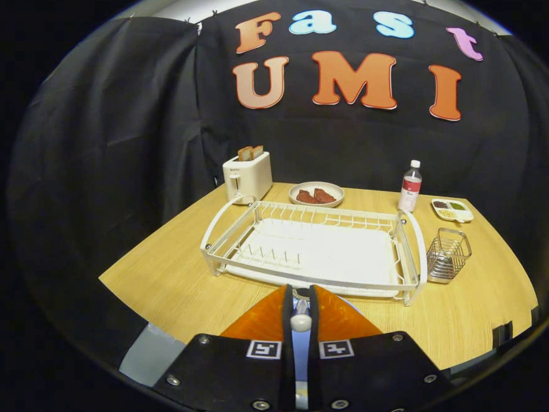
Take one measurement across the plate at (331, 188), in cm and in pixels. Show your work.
True span: about 19.9 cm
Edges: (289, 192), (343, 196)
Span in the image = sqrt((343 - 289)^2 + (196 - 192)^2) = 54 px
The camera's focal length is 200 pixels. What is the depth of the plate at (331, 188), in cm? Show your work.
Depth = focal length * true span / span in the image = 200 * 19.9 / 54 = 73.7 cm
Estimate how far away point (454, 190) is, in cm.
74.8
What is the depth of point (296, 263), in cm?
40.8
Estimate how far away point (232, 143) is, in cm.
96.5
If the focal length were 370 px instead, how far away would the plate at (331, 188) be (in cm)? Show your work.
Depth = focal length * true span / span in the image = 370 * 19.9 / 54 = 136.4 cm
